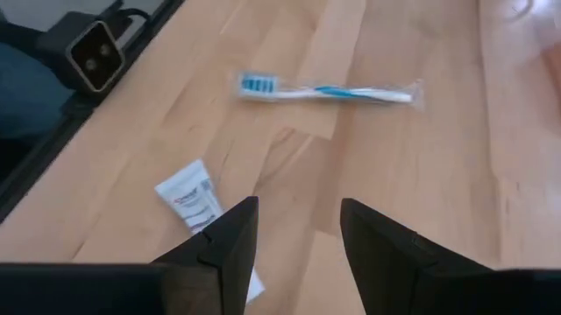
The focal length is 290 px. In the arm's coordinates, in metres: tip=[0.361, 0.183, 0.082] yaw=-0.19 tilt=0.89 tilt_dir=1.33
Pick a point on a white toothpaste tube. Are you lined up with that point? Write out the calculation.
White toothpaste tube: pixel (186, 192)
Going straight down, the gripper lands at: (284, 258)
Offset right in the image ≈ -0.067 m
Offset up in the image ≈ 0.038 m
Image right, in the arm's axes = (cos(yaw), sin(yaw)) = (cos(-0.19), sin(-0.19)) = (0.982, -0.189)
Image up, in the arm's axes = (-sin(yaw), cos(yaw)) = (0.189, 0.982)
Move = offset right × image right + offset up × image up = -0.067 × (0.982, -0.189) + 0.038 × (0.189, 0.982) = (-0.059, 0.050) m
New position = tip + move = (0.361, 0.183) + (-0.059, 0.050) = (0.302, 0.233) m
Length of the move = √((-0.059)² + 0.050²) = 0.077 m
Lined up (within 0.02 m)? 0.077 ≥ 0.02, so no
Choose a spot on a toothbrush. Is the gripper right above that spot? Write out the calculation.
Toothbrush: pixel (258, 83)
Going straight down, the gripper lands at: (284, 258)
Offset right in the image ≈ -0.023 m
Offset up in the image ≈ 0.138 m
Image right, in the arm's axes = (cos(yaw), sin(yaw)) = (cos(-0.19), sin(-0.19)) = (0.982, -0.189)
Image up, in the arm's axes = (-sin(yaw), cos(yaw)) = (0.189, 0.982)
Move = offset right × image right + offset up × image up = -0.023 × (0.982, -0.189) + 0.138 × (0.189, 0.982) = (0.003, 0.140) m
New position = tip + move = (0.361, 0.183) + (0.003, 0.140) = (0.364, 0.323) m
Length of the move = √(0.003² + 0.140²) = 0.140 m
Lined up (within 0.02 m)? 0.140 ≥ 0.02, so no
